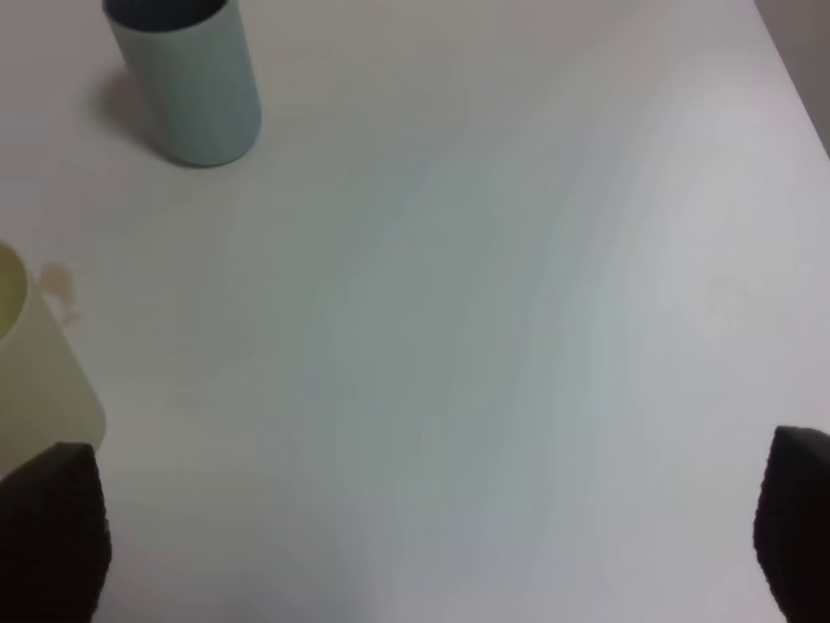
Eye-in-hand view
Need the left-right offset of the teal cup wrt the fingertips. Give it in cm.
left 11.9
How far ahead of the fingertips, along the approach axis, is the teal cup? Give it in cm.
32.5
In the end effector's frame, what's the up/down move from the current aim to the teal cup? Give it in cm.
up 3.2
